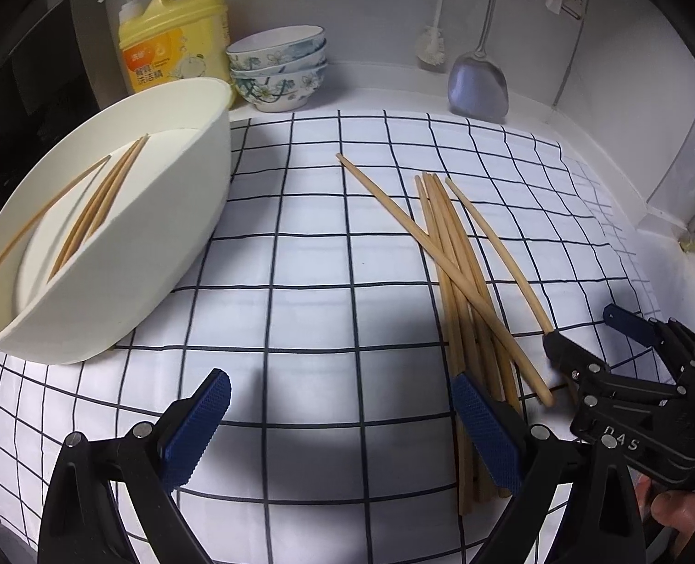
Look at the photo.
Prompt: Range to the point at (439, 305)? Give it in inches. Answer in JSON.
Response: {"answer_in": 6.3}

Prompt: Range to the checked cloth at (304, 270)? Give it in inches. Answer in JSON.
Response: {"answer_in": 6.6}

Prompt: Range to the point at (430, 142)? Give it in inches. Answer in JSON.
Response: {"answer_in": 9.9}

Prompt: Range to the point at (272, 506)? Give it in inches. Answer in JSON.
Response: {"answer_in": 3.8}

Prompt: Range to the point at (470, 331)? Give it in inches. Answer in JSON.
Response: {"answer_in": 5.9}

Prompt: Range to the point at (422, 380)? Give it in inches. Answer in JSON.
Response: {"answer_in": 5.3}

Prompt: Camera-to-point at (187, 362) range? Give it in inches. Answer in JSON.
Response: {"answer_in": 5.2}

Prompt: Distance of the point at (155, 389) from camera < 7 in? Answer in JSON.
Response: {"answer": true}

